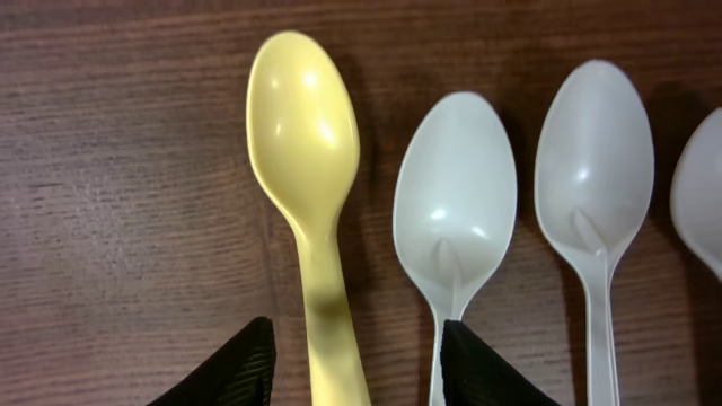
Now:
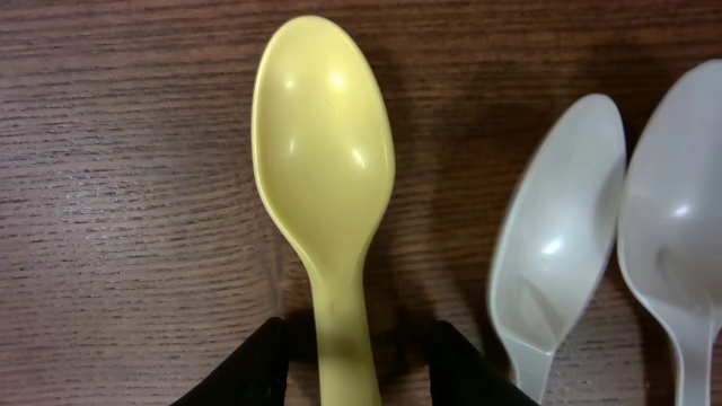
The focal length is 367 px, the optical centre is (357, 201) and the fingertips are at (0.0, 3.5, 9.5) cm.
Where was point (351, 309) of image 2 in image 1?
[328, 259]
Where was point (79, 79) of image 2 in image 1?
[103, 84]
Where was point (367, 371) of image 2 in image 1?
[346, 324]
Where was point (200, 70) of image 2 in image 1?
[203, 75]
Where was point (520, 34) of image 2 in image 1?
[457, 42]
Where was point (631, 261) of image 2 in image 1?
[546, 218]
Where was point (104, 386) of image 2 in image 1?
[128, 336]
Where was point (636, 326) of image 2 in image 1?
[558, 272]
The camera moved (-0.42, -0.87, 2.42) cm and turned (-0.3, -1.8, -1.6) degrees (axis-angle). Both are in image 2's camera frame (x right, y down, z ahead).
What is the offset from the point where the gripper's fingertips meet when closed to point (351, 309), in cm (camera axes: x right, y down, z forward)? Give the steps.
In image 1: (328, 259)
Lens distortion: small
Without the rotation = (328, 259) rotated by (0.3, 1.8, 1.6) degrees = (338, 256)
Shift in y = 256 - 309 = -53 px
Pixels from centre = 256 - 201 = 55 px
Depth = (focal length * move down - pixels from centre * move ahead) / shift = (367 * (-0.87) - 55 * 2.42) / (-53) = (-319.29 - 133.1) / (-53) = -452.39 / (-53) = 8.5 cm
Right of the camera = (x - centre x) * depth / focal length = (351 - 357) * 8.5 / 367 = -0.1 cm
Down from the camera = (y - centre y) * depth / focal length = (309 - 201) * 8.5 / 367 = 2.5 cm
From the fingertips = (right, down, depth) - fingertips = (-0.1, 2.5, 8.5) - (0.0, 3.5, 9.5) = (-0.1, -1.0, -1.0) cm
If I closed now, would that point be between the fingertips? maybe
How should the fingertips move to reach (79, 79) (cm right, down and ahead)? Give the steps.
In image 1: (103, 84)
Lens distortion: small
Without the rotation = (103, 84) rotated by (0.3, 1.8, 1.6) degrees = (123, 78)
Shift in x = 123 - 79 = 44 px
Pixels from centre = 123 - 357 = -234 px
Depth = (focal length * move right - pixels from centre * move ahead) / shift = (367 * (-0.42) - (-234) * 2.42) / 44 = (-154.14 - (-566.28)) / 44 = 412.14 / 44 = 9.4 cm
Right of the camera = (x - centre x) * depth / focal length = (79 - 357) * 9.4 / 367 = -7.1 cm
Down from the camera = (y - centre y) * depth / focal length = (79 - 201) * 9.4 / 367 = -3.1 cm
From the fingertips = (right, down, depth) - fingertips = (-7.1, -3.1, 9.4) - (0.0, 3.5, 9.5) = (-7.1, -6.6, -0.1) cm
If I closed now, would that point be between the fingertips? no
